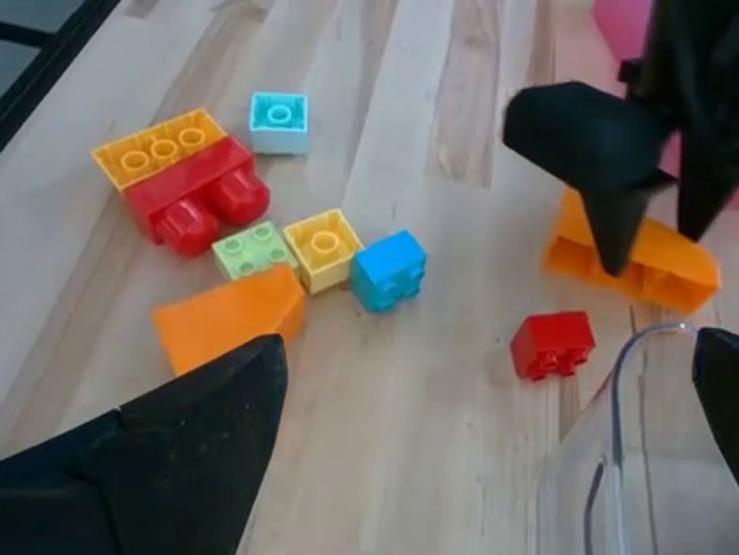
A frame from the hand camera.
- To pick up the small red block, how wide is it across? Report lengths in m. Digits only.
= 0.042
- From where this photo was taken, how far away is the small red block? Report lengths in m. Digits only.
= 0.272
